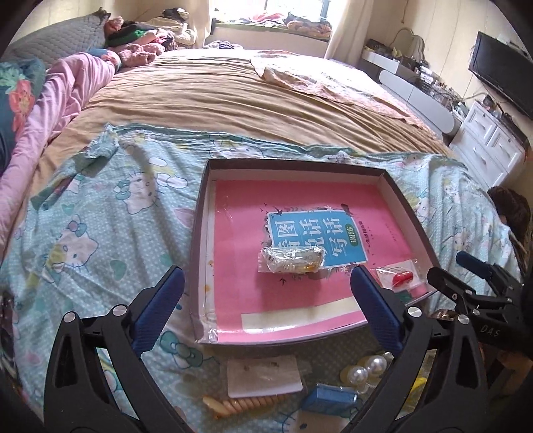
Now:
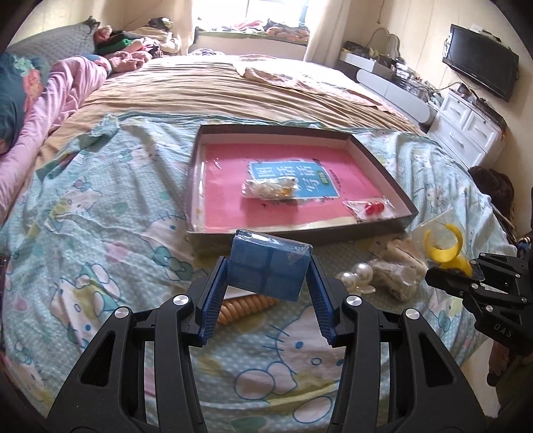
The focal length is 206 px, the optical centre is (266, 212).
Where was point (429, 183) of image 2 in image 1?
[457, 226]
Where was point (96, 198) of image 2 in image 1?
[92, 249]
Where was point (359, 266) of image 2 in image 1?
[374, 361]
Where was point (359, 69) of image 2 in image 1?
[382, 69]
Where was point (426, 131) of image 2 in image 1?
[449, 142]
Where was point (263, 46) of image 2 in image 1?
[283, 40]
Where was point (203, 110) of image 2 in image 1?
[215, 125]
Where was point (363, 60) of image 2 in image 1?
[386, 60]
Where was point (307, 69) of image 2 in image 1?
[331, 69]
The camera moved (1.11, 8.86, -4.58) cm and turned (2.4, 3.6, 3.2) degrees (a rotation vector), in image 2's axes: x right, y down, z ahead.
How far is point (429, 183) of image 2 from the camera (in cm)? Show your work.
Same point in image 1: (457, 226)
Lens distortion: too large to triangulate
Depth by eye ≈ 36.8 cm
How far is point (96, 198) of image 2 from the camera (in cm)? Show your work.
Same point in image 1: (92, 249)
Lens distortion: too large to triangulate
Depth by eye ≈ 22.0 cm
